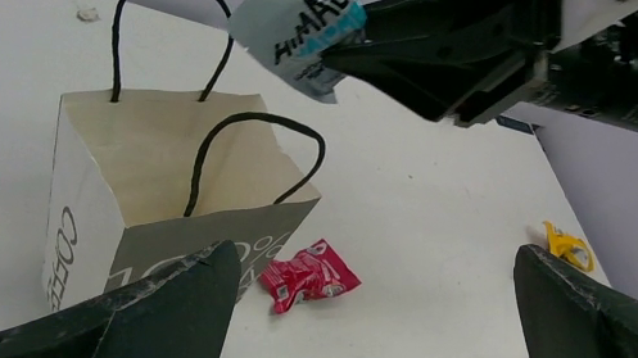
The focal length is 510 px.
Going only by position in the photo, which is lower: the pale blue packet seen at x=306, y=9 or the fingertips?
The fingertips.

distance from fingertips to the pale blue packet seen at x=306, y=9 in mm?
About 164 millimeters.

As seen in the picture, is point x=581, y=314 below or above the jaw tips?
Below.

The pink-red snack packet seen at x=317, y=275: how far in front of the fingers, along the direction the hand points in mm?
About 199 millimeters.

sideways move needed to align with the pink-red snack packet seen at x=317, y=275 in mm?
Left: 77 millimeters.

